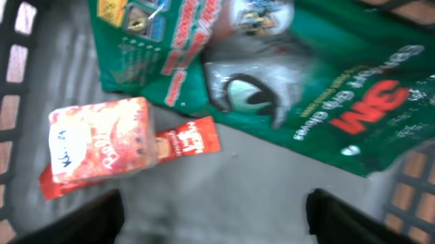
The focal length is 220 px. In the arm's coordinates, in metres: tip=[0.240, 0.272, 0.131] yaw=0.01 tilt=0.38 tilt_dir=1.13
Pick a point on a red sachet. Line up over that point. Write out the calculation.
Red sachet: at (193, 138)
Where the gripper would land: (197, 148)
Offset right in the image ≈ -0.003 m
Offset up in the image ≈ 0.009 m
Image right, in the arm's axes = (cos(yaw), sin(yaw)) = (cos(0.01), sin(0.01)) = (1.000, 0.010)
Image up, in the arm's axes = (-sin(yaw), cos(yaw)) = (-0.010, 1.000)
Move = offset right * image right + offset up * image up = -0.003 * (1.000, 0.010) + 0.009 * (-0.010, 1.000) = (-0.003, 0.009) m
Target = tip + move = (0.240, 0.272) + (-0.003, 0.009) = (0.237, 0.281) m
Distance to move = sqrt((-0.003)^2 + 0.009^2) = 0.009 m
Lined up already (within 0.02 m)? 0.009 < 0.02, so yes
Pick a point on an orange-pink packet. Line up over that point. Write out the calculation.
Orange-pink packet: at (102, 146)
Where the gripper would land: (197, 148)
Offset right in the image ≈ -0.071 m
Offset up in the image ≈ 0.008 m
Image right, in the arm's axes = (cos(yaw), sin(yaw)) = (cos(0.01), sin(0.01)) = (1.000, 0.010)
Image up, in the arm's axes = (-sin(yaw), cos(yaw)) = (-0.010, 1.000)
Move = offset right * image right + offset up * image up = -0.071 * (1.000, 0.010) + 0.008 * (-0.010, 1.000) = (-0.071, 0.007) m
Target = tip + move = (0.240, 0.272) + (-0.071, 0.007) = (0.169, 0.279) m
Distance to move = sqrt((-0.071)^2 + 0.007^2) = 0.071 m
Lined up already (within 0.02 m)? 0.071 >= 0.02, so no
